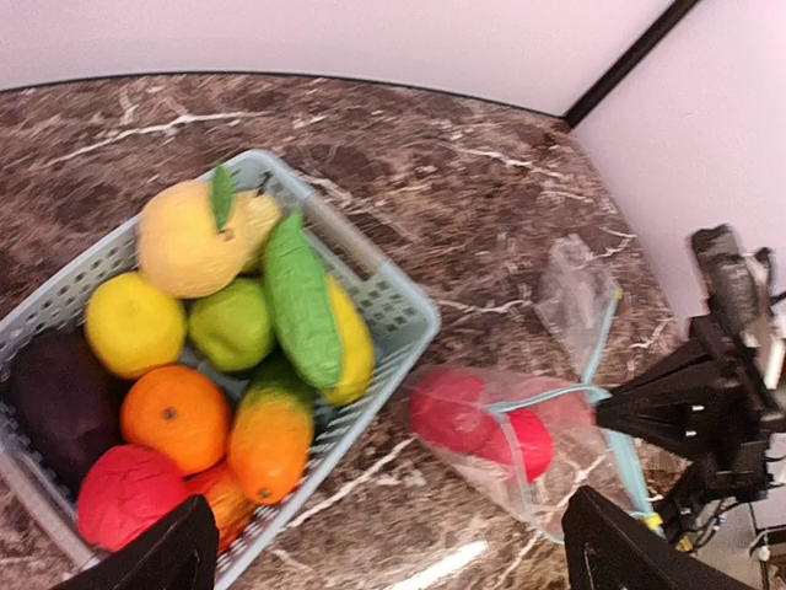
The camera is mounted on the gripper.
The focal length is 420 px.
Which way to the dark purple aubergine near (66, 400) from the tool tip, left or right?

Pretty sure it's left.

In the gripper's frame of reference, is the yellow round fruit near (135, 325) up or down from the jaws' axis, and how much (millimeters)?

The gripper's vertical error to the yellow round fruit near (135, 325), expressed in its own frame, is 27 millimeters down.

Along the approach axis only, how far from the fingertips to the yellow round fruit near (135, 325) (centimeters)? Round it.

It's 15 centimeters.

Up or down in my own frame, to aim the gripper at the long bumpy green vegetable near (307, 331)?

It's down.

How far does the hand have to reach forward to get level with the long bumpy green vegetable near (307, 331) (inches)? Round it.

I'd say 7 inches.

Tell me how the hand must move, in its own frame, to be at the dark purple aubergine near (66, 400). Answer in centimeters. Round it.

Move 19 centimeters to the left, 5 centimeters down and 9 centimeters forward.

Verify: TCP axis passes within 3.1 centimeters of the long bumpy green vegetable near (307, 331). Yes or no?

No.

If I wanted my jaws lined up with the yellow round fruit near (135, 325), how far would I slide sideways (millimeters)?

That's 162 millimeters to the left.

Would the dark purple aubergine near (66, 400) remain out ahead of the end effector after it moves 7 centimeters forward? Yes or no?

Yes.

